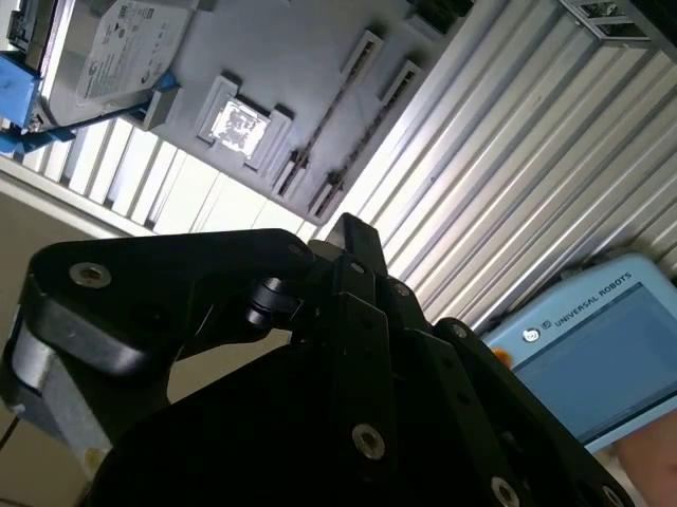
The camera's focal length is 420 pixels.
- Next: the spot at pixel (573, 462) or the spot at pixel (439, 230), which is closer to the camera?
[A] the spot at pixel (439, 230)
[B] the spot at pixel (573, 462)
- B
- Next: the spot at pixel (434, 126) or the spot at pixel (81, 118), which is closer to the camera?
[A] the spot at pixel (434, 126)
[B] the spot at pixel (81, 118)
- B
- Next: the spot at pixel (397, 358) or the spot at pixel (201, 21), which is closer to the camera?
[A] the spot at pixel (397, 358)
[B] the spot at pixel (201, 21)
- A
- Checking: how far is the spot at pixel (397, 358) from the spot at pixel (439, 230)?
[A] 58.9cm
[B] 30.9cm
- B
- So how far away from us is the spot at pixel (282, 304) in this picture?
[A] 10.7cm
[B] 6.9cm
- A
